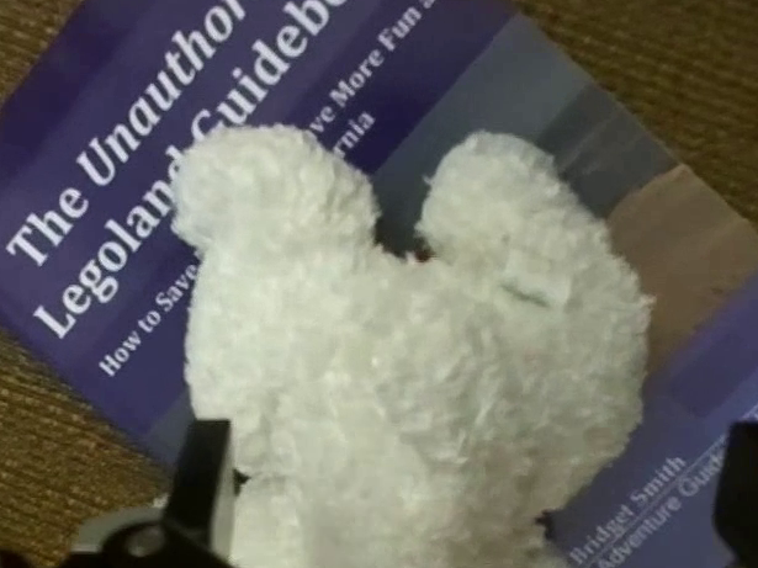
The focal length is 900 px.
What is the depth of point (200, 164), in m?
0.226
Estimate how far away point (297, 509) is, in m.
0.200
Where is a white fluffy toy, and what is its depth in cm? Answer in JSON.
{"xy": [407, 383], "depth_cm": 18.3}
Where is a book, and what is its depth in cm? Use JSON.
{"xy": [456, 88], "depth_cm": 23.5}
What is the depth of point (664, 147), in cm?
23.7
